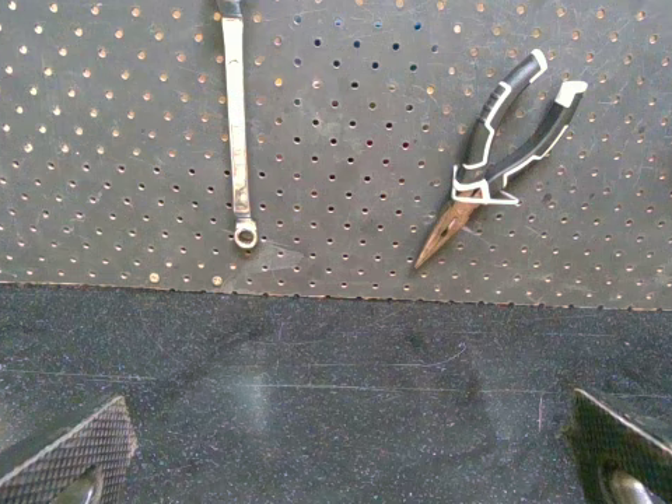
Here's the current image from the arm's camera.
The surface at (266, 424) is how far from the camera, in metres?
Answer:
0.273 m
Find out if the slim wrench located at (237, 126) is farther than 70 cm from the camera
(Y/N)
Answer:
N
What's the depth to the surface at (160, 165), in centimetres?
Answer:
33.7 cm
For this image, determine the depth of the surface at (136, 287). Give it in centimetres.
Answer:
38.5 cm
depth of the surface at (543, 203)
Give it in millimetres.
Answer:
346 mm
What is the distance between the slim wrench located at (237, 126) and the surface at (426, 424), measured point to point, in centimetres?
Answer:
23.0 cm
